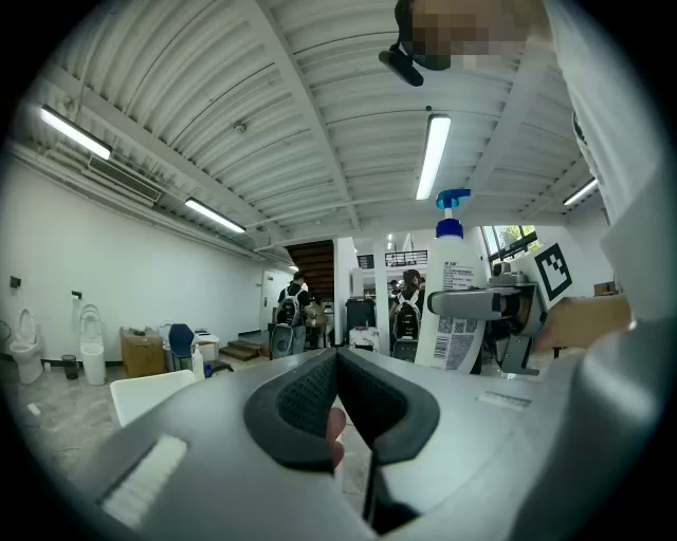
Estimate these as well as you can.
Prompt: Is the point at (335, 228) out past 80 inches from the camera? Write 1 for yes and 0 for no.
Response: 1

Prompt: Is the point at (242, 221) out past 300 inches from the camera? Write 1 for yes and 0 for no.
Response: 0

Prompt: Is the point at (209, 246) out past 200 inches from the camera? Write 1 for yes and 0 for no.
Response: 0

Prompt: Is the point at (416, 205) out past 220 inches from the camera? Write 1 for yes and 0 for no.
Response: 0

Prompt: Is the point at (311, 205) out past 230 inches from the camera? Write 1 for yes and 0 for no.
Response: 0

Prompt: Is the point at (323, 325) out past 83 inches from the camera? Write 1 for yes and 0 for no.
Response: 1

